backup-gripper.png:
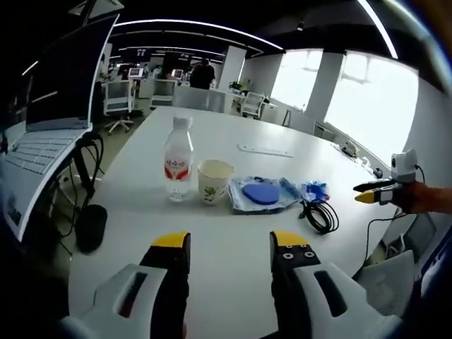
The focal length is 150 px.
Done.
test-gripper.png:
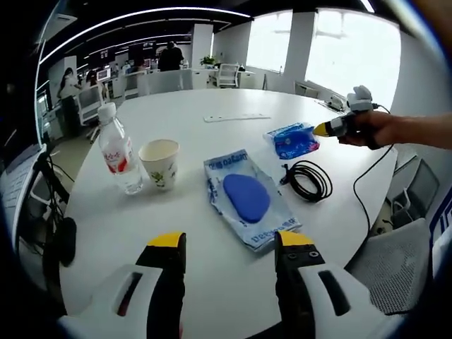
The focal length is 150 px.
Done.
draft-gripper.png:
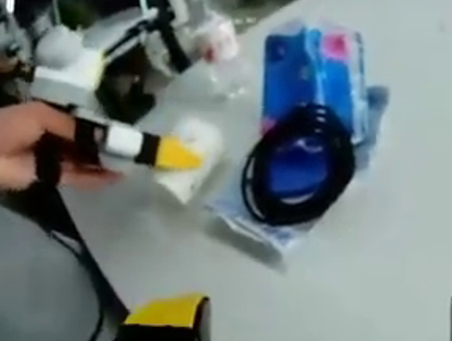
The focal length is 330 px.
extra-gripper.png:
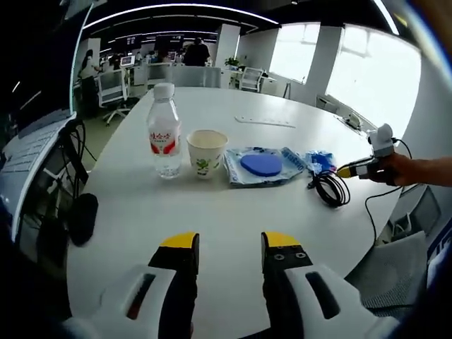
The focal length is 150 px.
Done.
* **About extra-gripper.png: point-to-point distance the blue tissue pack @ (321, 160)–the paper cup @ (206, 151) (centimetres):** 36.7
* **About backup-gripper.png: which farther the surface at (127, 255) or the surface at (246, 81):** surface at (246, 81)
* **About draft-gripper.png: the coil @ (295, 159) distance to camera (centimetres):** 30.2
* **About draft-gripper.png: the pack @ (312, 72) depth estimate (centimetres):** 31.5
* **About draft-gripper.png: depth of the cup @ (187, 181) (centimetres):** 33.2
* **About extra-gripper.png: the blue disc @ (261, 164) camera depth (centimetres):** 34.2
